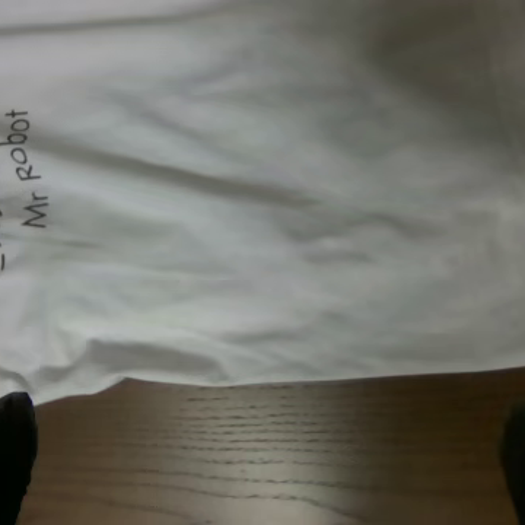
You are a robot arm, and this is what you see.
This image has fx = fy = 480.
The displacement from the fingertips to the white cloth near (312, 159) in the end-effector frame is 2.2 centimeters right, 1.7 centimeters up and 17.0 centimeters forward.
